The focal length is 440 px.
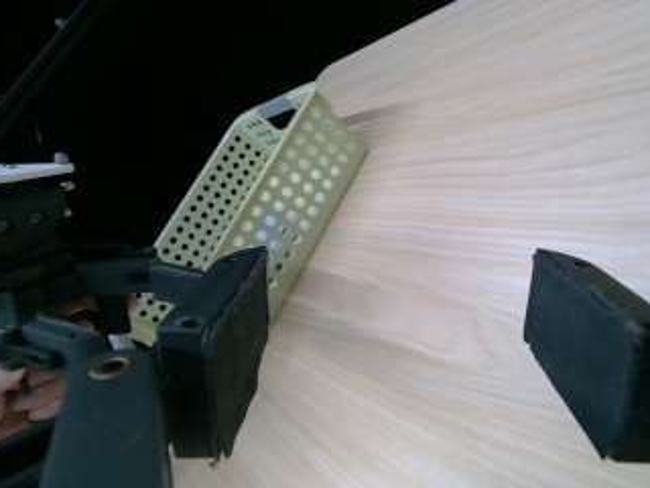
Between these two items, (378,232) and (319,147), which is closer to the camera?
(378,232)

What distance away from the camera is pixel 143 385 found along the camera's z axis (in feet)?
0.20

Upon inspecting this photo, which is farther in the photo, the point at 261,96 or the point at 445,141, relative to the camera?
the point at 261,96

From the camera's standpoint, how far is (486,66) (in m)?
0.36

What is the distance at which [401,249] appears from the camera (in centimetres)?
32.0

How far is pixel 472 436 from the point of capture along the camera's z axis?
205 mm

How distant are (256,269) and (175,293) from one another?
0.645 ft

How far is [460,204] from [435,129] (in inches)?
4.00

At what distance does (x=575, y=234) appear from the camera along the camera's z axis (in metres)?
0.22

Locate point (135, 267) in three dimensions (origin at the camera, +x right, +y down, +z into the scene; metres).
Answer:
(-0.114, 0.014, 0.275)

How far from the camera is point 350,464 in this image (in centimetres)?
25.2

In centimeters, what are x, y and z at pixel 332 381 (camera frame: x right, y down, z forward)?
(0.5, 9.4, 30.2)

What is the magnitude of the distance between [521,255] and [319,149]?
226mm

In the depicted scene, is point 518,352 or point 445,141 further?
point 445,141

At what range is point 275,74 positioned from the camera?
1099 mm

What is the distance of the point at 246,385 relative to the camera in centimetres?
8.7

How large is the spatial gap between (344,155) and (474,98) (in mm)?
132

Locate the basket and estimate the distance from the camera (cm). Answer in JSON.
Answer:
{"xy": [261, 194], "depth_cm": 38.4}
